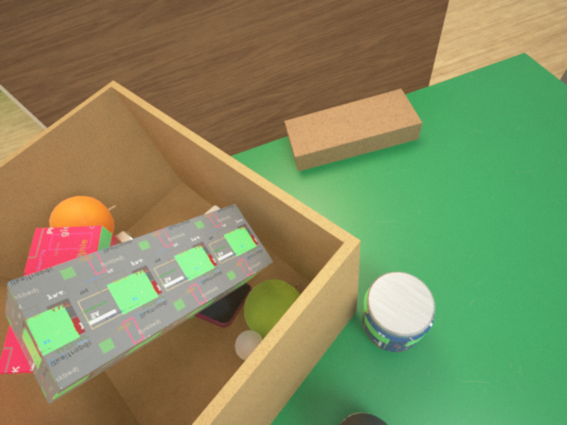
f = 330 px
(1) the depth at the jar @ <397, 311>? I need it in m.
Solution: approx. 0.347 m
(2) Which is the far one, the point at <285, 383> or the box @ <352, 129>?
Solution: the box @ <352, 129>
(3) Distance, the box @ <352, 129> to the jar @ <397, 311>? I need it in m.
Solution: approx. 0.328 m
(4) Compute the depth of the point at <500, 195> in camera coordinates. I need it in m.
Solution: approx. 0.498 m
